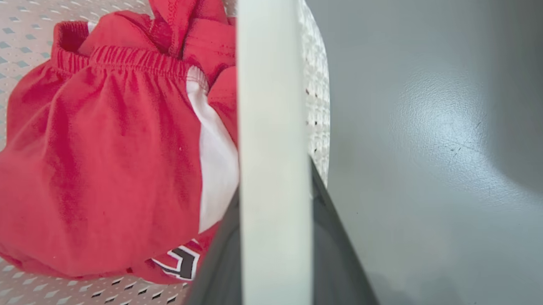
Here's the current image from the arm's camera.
What's the distance to point <455, 128> from the camera position? Give it in m.
Answer: approx. 0.173 meters
Verify: point <154, 176> has smaller depth from the camera than point <404, 153>. True or false?
Answer: true
If I drew a straight line from point <70, 269> to point <154, 176>, how long would it be? Give it in m.
Answer: approx. 0.062 meters
How far is point <533, 196> from me, looking through this camera? Give it in m.
Answer: approx. 0.164 meters
Length of the straight line joining point <404, 153> and point <360, 186>? Give it in m.
Answer: approx. 0.033 meters
